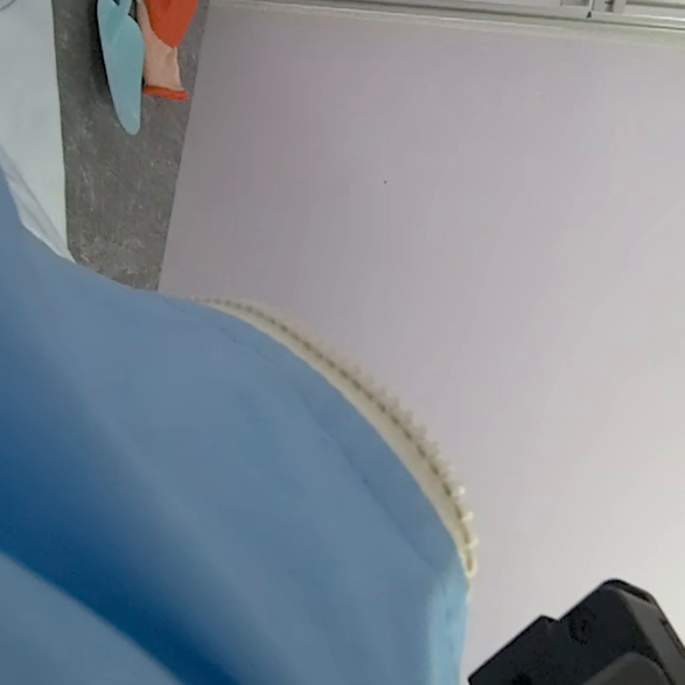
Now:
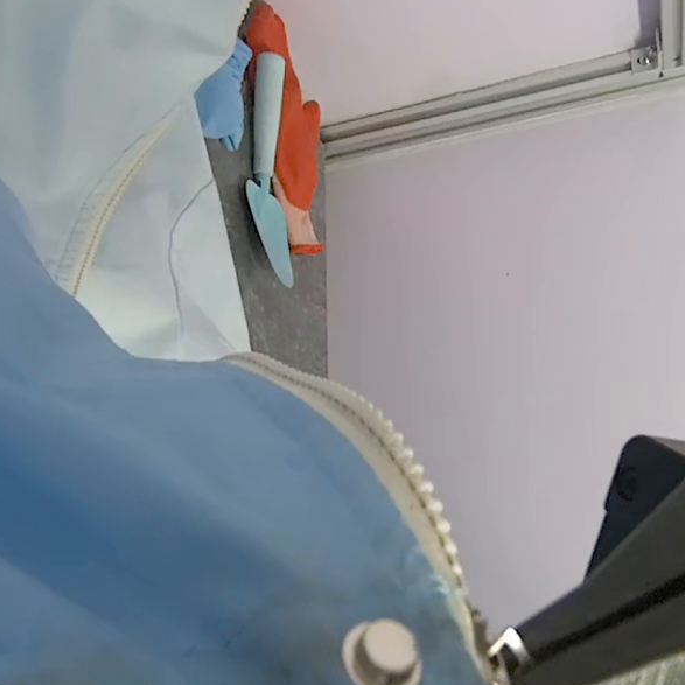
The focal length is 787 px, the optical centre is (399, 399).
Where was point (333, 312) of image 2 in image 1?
[185, 170]
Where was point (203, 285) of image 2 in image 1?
[10, 109]
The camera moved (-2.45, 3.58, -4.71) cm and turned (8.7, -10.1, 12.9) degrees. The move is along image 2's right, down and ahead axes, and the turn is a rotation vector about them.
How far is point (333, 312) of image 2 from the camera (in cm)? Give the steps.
Match in image 1: (185, 170)
Lens distortion: small, but non-square pixels can throw off triangulation
Depth by eye ≈ 89.6 cm
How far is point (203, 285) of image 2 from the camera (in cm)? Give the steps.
Match in image 1: (10, 109)
Lens distortion: small, but non-square pixels can throw off triangulation
Depth by eye ≈ 53.4 cm
